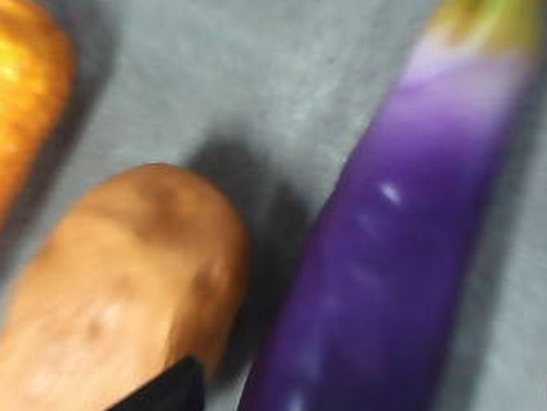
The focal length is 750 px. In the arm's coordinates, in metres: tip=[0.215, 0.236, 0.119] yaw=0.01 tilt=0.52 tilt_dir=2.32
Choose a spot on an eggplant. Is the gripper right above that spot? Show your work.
Eggplant: pixel (381, 303)
Where the gripper would land: (497, 306)
Gap right in the image ≈ -0.019 m
Gap up in the image ≈ 0.005 m
Image right, in the arm's axes = (cos(yaw), sin(yaw)) = (cos(0.01), sin(0.01)) = (1.000, 0.010)
Image up, in the arm's axes = (-sin(yaw), cos(yaw)) = (-0.010, 1.000)
Move = gap right × image right + gap up × image up = -0.019 × (1.000, 0.010) + 0.005 × (-0.010, 1.000) = (-0.019, 0.005) m
Goal = tip + move = (0.215, 0.236) + (-0.019, 0.005) = (0.196, 0.241) m
Distance to move = √((-0.019)² + 0.005²) = 0.01965 m
Lined up (within 0.02 m)? 0.01965 < 0.02, so yes
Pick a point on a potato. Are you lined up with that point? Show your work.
Potato: pixel (123, 303)
Where the gripper would land: (497, 306)
Gap right in the image ≈ -0.086 m
Gap up in the image ≈ 0.002 m
Image right, in the arm's axes = (cos(yaw), sin(yaw)) = (cos(0.01), sin(0.01)) = (1.000, 0.010)
Image up, in the arm's axes = (-sin(yaw), cos(yaw)) = (-0.010, 1.000)
Move = gap right × image right + gap up × image up = -0.086 × (1.000, 0.010) + 0.002 × (-0.010, 1.000) = (-0.086, 0.001) m
Goal = tip + move = (0.215, 0.236) + (-0.086, 0.001) = (0.129, 0.237) m
Distance to move = √((-0.086)² + 0.001²) = 0.086 m
Lined up (within 0.02 m)? 0.086 ≥ 0.02, so no
